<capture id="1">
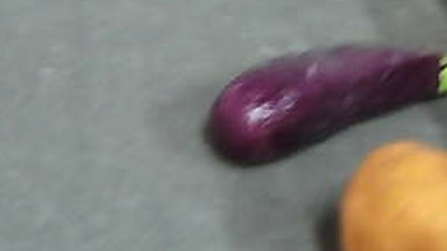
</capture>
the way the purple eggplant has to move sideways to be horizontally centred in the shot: left.
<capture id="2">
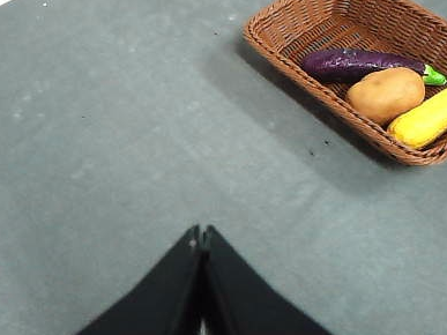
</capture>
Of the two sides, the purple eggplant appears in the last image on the right.
